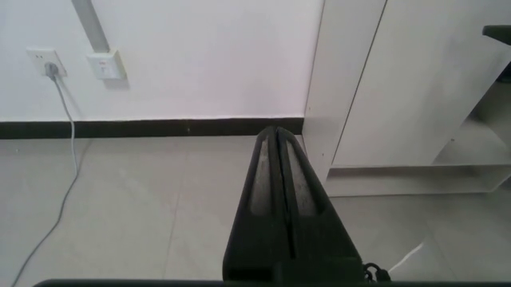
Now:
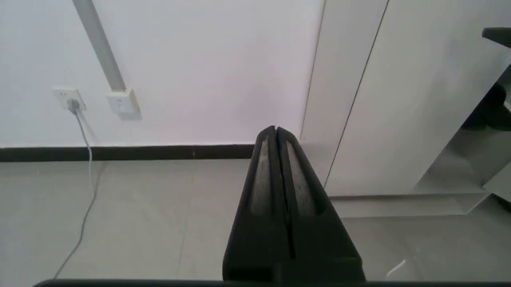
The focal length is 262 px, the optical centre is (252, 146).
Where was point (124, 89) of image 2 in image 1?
[107, 50]
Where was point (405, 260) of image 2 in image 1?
[423, 243]
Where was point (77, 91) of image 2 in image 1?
[54, 52]
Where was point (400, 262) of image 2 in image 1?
[418, 245]
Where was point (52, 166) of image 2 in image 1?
[31, 144]
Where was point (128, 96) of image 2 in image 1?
[112, 57]
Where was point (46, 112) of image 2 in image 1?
[21, 79]
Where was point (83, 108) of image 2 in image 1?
[63, 73]
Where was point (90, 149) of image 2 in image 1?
[73, 124]
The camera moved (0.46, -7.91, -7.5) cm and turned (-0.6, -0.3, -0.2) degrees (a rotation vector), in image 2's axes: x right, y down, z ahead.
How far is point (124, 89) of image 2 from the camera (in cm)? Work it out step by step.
In image 1: (107, 50)
Lens distortion: small
Corrected for the turn = (107, 50) rotated by (0.6, 0.3, 0.2) degrees = (109, 47)
Parallax in y = 47 - 89 = -42 px
Pixels from centre = 47 - 146 = -99 px
Depth = (focal length × move down - pixels from centre × move ahead) / parallax = (262 × (-7.91) - (-99) × (-7.5)) / (-42) = (-2072.42 - 742.5) / (-42) = -2814.92 / (-42) = 67.0 cm
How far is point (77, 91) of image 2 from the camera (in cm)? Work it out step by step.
In image 1: (54, 52)
Lens distortion: small
Corrected for the turn = (54, 52) rotated by (0.6, 0.3, 0.2) degrees = (56, 49)
Parallax in y = 49 - 91 = -42 px
Pixels from centre = 49 - 146 = -97 px
Depth = (focal length × move down - pixels from centre × move ahead) / parallax = (262 × (-7.91) - (-97) × (-7.5)) / (-42) = (-2072.42 - 727.5) / (-42) = -2799.92 / (-42) = 66.7 cm
